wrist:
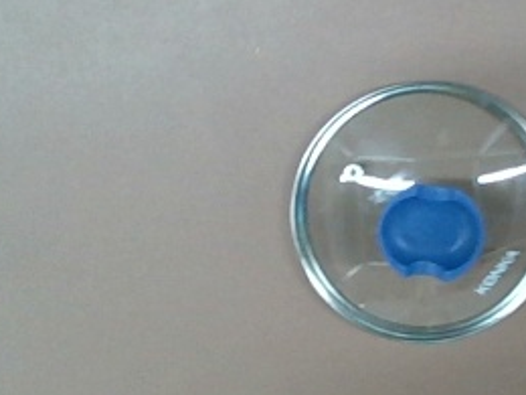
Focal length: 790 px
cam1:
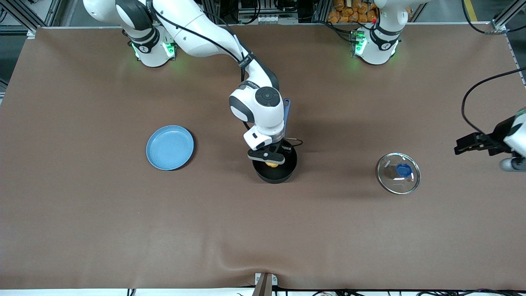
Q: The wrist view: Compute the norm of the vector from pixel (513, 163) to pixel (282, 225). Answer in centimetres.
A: 15.5
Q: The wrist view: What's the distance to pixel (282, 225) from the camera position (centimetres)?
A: 51.9
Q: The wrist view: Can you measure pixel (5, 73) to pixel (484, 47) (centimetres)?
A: 30.5
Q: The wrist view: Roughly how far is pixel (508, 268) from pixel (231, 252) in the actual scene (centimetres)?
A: 18.2
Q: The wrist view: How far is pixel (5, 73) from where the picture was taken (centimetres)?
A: 52.8
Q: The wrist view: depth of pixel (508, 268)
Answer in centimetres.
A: 50.0
